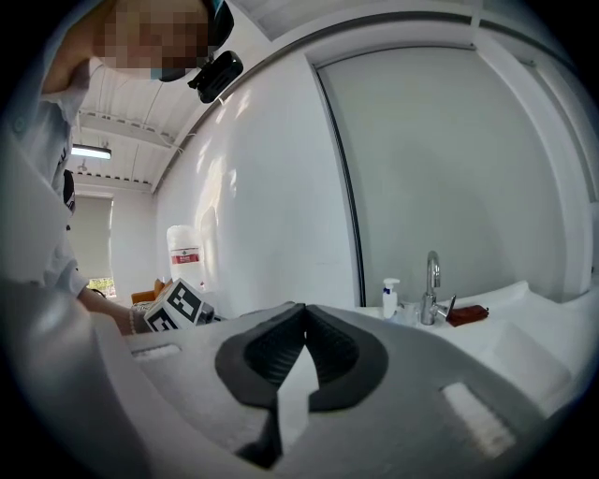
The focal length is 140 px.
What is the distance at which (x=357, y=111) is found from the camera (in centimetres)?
67.7

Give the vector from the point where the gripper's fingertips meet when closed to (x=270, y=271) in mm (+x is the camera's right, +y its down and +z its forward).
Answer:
(-158, 144, 620)

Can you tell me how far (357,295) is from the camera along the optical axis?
1.856ft

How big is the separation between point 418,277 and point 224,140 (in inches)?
66.39

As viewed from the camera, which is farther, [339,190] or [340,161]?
[340,161]

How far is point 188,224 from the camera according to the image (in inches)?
50.22

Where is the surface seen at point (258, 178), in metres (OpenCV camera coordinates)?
(-0.255, -0.336, 0.780)

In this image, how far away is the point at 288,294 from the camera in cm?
67.4

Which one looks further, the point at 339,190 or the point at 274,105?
the point at 274,105

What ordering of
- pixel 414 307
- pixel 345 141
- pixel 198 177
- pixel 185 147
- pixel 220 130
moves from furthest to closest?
1. pixel 185 147
2. pixel 198 177
3. pixel 220 130
4. pixel 345 141
5. pixel 414 307

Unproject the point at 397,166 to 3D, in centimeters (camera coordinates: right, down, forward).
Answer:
(48.6, -35.2, 59.6)

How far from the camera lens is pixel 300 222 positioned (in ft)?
2.119

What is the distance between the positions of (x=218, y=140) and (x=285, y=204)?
108.4 centimetres

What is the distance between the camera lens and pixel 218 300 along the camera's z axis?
38.56 inches

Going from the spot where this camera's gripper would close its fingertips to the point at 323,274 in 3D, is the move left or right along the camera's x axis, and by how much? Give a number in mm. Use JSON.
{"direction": "right", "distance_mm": 100}

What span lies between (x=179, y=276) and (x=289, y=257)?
0.856 m

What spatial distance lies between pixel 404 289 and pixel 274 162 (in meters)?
0.950

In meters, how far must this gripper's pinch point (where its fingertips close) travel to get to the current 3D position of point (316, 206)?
0.540

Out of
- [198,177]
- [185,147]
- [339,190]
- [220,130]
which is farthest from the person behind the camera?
[185,147]

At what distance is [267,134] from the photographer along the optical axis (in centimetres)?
76.8

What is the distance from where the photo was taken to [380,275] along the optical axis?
0.628 metres

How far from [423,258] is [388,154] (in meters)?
0.551

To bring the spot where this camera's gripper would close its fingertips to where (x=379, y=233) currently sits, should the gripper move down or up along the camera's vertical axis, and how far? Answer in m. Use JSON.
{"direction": "up", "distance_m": 0.060}

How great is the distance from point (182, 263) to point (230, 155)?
87.9 centimetres

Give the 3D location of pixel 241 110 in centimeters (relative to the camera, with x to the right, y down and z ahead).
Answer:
(-53.4, -109.0, 93.9)

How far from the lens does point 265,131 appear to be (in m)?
0.777

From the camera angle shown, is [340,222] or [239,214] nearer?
[340,222]
